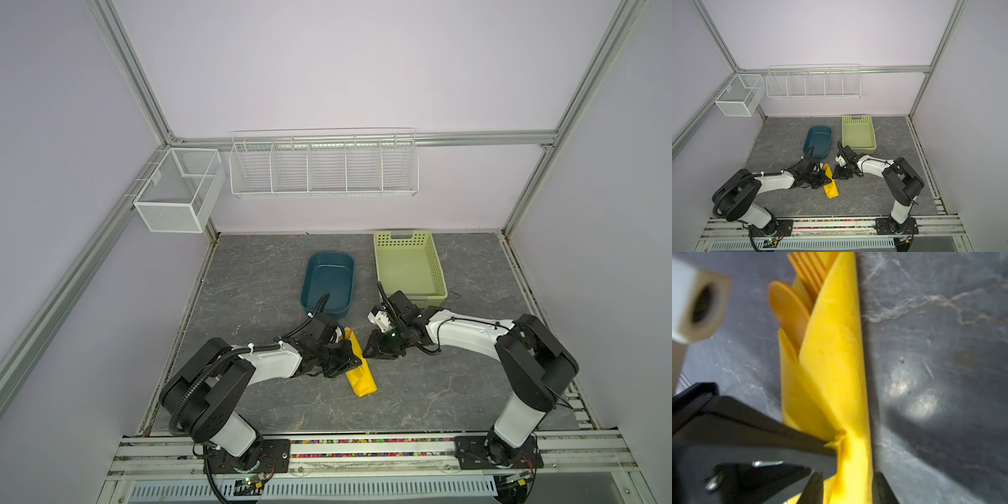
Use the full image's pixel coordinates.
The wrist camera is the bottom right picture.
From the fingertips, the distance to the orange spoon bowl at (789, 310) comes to 9.2 centimeters.
